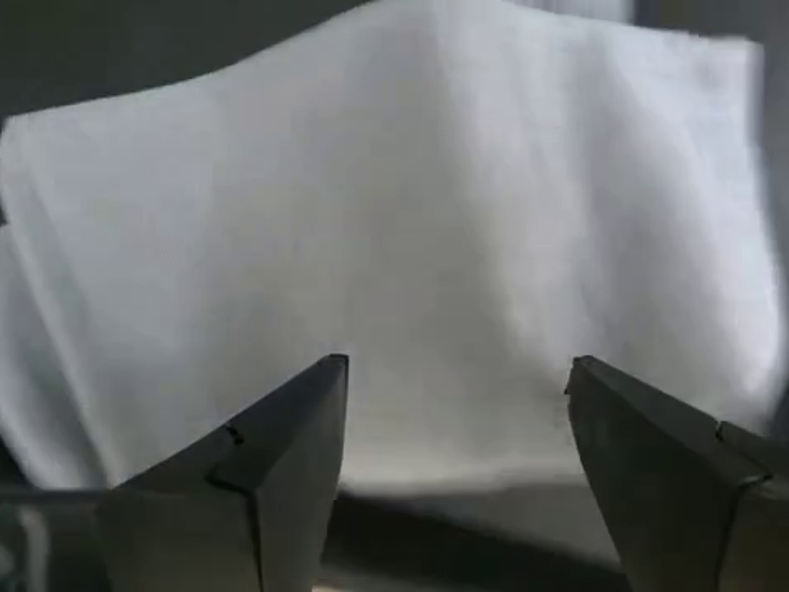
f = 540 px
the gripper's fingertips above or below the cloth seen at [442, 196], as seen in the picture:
below
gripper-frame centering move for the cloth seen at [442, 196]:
0.5 cm to the left / 2.9 cm up
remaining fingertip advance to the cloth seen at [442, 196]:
5.6 cm
